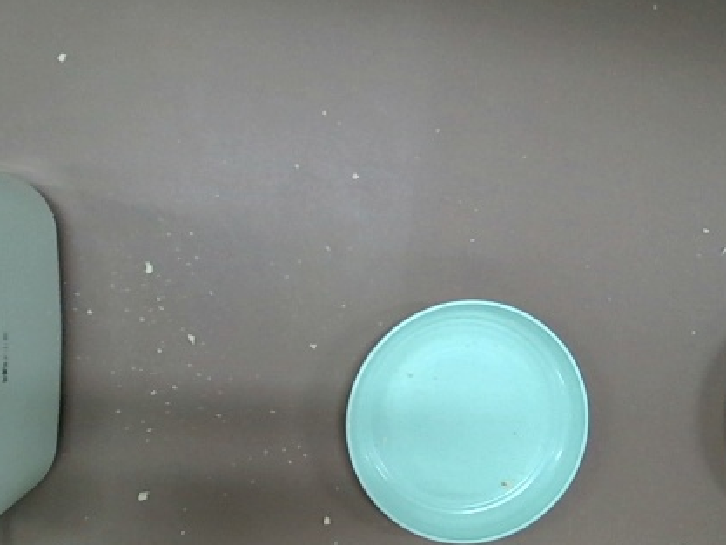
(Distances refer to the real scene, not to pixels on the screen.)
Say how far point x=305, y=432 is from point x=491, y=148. About 280 millimeters apart.
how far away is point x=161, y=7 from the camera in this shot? 536 millimeters from the camera.
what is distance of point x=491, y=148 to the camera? It's about 567 millimeters away.
